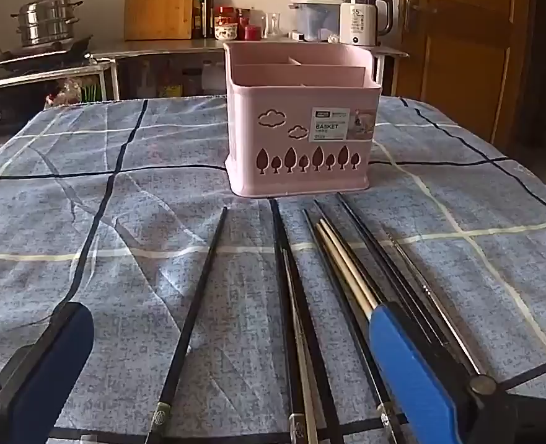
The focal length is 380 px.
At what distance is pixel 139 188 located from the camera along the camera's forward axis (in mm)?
373

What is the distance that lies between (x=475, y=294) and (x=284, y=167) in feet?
0.700

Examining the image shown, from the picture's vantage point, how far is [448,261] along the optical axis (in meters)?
0.295

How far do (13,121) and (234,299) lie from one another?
59.72 inches

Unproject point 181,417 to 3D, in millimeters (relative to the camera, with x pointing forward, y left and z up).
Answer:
(175, 45, -102)

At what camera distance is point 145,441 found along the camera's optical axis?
15.9 centimetres

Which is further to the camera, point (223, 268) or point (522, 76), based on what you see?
point (522, 76)

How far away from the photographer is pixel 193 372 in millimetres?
201

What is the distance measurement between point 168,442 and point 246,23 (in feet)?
5.629

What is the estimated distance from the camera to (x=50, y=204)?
1.108 ft

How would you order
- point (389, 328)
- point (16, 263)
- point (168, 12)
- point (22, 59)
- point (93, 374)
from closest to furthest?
point (389, 328) → point (93, 374) → point (16, 263) → point (22, 59) → point (168, 12)

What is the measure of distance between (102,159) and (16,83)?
3.626ft

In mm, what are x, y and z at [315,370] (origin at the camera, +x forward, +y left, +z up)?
(209, -26, -86)

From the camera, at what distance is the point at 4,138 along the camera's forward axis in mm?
1253

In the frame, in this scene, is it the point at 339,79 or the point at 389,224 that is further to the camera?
the point at 339,79

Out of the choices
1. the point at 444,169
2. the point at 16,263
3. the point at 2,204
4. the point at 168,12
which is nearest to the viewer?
the point at 16,263

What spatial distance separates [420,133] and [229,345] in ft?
1.558

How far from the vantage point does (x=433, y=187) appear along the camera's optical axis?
1.307 feet

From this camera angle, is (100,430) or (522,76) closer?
(100,430)

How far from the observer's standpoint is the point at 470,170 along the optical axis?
450 millimetres

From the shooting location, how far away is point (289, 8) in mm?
1572

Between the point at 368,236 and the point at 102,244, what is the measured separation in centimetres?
22.2

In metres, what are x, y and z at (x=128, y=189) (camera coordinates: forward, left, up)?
(0.369, 0.147, 0.032)
